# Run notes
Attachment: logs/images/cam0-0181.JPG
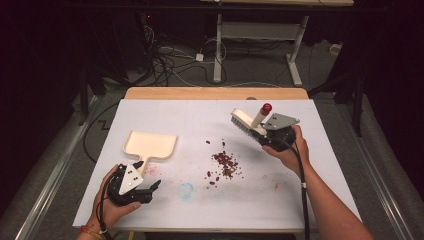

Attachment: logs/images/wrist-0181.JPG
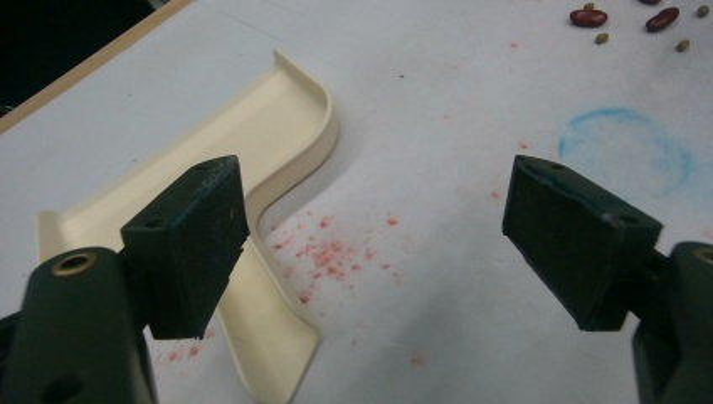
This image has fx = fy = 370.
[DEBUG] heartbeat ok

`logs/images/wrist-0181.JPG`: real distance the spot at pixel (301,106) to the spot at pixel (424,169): 90 mm
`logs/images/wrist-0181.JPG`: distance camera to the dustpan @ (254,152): 212 mm
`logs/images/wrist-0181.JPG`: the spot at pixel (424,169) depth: 174 mm
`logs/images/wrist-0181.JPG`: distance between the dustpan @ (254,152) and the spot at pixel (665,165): 194 mm
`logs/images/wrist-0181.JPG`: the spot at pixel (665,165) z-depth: 143 mm
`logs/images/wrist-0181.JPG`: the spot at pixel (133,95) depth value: 293 mm
